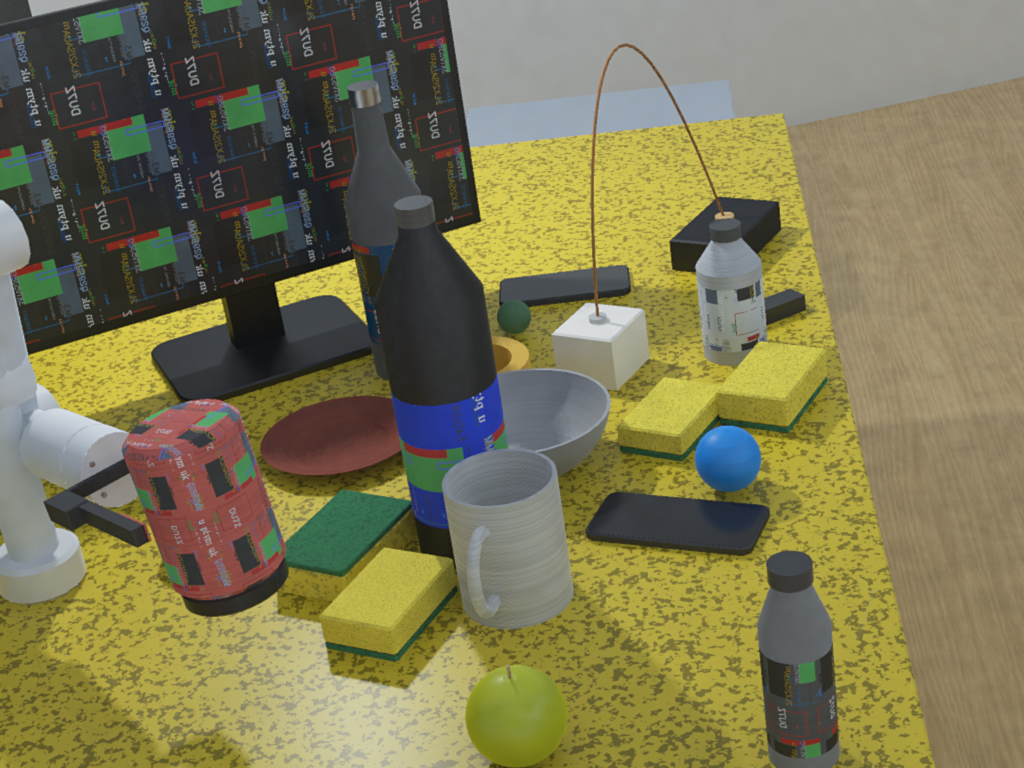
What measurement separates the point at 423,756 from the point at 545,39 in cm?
299.2

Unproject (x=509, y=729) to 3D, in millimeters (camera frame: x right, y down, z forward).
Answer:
(-2, 235, 1230)

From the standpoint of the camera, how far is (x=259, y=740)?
1.335 metres

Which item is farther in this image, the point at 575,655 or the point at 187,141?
the point at 187,141

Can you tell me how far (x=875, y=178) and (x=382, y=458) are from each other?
2.526m

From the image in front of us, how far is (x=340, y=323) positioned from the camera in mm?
1958

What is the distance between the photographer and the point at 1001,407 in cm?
299.3

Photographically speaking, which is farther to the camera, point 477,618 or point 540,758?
point 477,618

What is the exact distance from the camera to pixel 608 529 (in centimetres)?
151.4

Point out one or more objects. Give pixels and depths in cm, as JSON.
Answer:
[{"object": "bottle", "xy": [797, 667], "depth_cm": 117.8}]

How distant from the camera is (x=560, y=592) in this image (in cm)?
142.4

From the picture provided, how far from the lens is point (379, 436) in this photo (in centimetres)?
172.6

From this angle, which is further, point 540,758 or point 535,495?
point 535,495

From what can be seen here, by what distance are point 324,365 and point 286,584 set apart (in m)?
0.422

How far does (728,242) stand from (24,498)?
2.262ft

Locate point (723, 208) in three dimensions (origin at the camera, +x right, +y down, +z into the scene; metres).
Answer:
(0.237, -0.197, 2.028)

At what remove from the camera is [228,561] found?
1.279 metres

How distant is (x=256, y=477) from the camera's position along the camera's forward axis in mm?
1291
